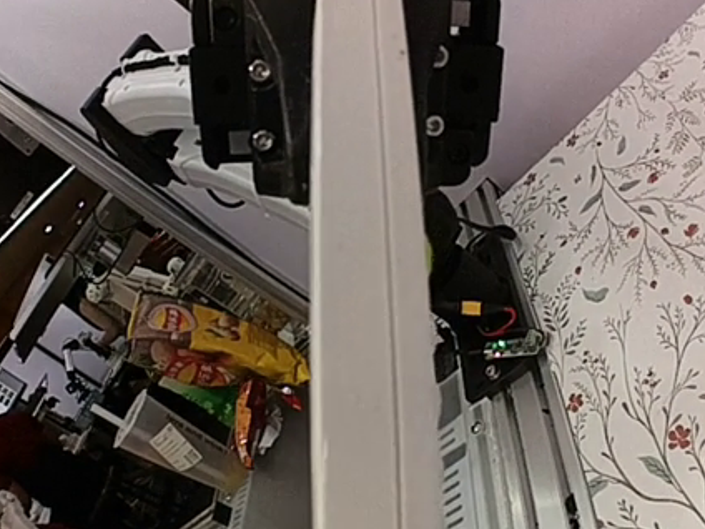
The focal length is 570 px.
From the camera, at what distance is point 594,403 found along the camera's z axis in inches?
13.73

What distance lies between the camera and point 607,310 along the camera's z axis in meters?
0.39

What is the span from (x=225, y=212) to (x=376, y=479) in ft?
2.23

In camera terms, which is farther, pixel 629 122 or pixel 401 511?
pixel 629 122

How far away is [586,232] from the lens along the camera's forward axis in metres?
0.46

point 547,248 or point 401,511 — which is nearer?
point 401,511

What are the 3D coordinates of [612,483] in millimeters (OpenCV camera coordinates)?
(155, 131, 298)

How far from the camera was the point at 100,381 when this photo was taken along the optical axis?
10.949 feet

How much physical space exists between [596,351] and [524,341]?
65mm

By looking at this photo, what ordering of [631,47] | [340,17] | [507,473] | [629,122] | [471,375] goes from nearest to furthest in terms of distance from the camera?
[340,17], [507,473], [471,375], [629,122], [631,47]

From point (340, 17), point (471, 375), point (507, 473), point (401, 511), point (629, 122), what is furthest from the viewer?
point (629, 122)

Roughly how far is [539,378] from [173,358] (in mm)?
518

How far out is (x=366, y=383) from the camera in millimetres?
66

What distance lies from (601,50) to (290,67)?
0.57m

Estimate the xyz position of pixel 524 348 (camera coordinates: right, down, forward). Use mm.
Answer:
(133, 65, 423)

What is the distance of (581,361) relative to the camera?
381 mm

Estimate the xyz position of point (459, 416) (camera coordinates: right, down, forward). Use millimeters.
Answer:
(89, 127, 457)

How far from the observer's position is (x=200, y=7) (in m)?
0.17

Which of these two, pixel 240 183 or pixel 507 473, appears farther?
pixel 240 183

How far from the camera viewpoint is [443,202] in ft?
1.48

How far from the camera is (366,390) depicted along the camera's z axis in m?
0.07

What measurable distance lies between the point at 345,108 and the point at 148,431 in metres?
0.71

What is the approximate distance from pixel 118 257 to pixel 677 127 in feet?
2.70
